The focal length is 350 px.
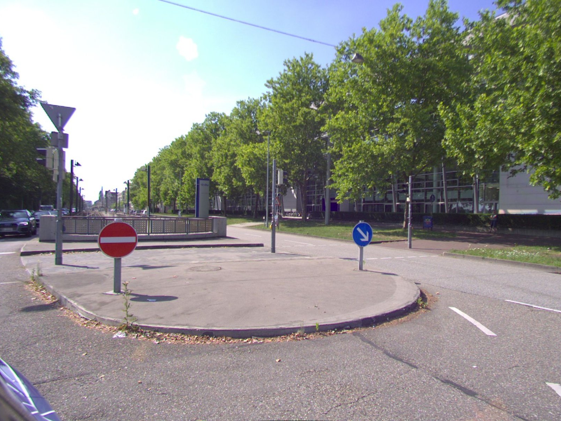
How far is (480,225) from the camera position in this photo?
28.2 m

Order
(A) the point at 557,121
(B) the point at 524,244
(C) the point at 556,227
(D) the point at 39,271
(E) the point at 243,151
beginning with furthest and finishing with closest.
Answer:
(E) the point at 243,151 → (C) the point at 556,227 → (B) the point at 524,244 → (A) the point at 557,121 → (D) the point at 39,271

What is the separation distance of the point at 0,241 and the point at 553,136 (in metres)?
26.8

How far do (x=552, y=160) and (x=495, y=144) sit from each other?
11.2 feet

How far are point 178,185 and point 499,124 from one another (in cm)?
6386

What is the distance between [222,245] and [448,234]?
18.0 metres

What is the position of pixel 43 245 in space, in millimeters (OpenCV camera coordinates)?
(-9615, 1360, 14677)

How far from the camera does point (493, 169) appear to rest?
657 inches

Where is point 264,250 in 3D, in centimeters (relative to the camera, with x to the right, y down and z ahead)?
(-65, 163, 1471)

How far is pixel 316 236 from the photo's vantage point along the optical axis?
77.1ft

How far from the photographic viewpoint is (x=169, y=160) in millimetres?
71900

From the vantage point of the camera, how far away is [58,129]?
1000 centimetres

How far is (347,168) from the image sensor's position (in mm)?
29729

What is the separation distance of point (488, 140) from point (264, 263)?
12607 millimetres

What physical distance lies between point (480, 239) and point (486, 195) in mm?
22832

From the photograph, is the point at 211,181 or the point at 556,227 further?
the point at 211,181

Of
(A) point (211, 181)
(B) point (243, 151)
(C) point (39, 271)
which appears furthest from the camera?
(A) point (211, 181)

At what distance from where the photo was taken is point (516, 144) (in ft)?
47.5

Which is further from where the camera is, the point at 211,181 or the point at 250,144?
the point at 211,181

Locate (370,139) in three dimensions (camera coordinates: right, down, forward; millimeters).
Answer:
(5975, -4595, 22956)

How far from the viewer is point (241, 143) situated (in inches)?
1689

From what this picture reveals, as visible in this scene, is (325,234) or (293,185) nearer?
(325,234)

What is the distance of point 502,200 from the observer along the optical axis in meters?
37.5
